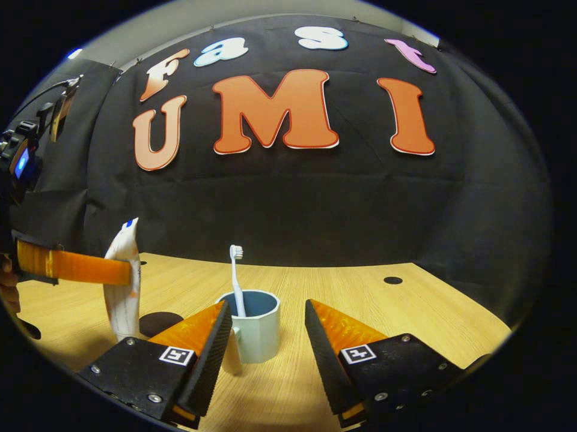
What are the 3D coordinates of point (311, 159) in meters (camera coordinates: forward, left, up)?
(0.480, -0.063, 0.167)

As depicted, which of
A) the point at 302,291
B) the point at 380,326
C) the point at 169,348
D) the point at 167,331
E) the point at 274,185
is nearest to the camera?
the point at 169,348

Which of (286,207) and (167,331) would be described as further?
(286,207)

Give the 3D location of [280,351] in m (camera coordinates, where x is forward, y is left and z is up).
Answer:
(0.192, 0.003, -0.200)

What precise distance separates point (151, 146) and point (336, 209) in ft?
2.155

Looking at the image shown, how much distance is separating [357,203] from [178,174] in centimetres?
54.7

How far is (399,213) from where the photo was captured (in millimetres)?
483

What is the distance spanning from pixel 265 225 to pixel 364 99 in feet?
1.657

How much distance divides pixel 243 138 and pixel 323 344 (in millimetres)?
529

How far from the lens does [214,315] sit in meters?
0.112

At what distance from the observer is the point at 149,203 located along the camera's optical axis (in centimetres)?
55.7

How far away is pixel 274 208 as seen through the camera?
52.9 cm

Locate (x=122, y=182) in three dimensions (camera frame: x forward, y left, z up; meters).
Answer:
(0.511, 0.609, 0.151)

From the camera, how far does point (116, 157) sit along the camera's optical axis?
0.486 metres

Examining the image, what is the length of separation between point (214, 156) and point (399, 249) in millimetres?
632

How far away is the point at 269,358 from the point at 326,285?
272mm

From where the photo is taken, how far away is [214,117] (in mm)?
469

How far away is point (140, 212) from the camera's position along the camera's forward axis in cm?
56.3

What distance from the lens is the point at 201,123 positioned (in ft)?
1.568

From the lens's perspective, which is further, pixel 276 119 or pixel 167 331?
pixel 276 119

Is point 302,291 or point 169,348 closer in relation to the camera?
point 169,348

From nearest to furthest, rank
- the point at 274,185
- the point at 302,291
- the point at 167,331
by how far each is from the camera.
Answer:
the point at 167,331 < the point at 302,291 < the point at 274,185

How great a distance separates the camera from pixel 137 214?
1.815ft
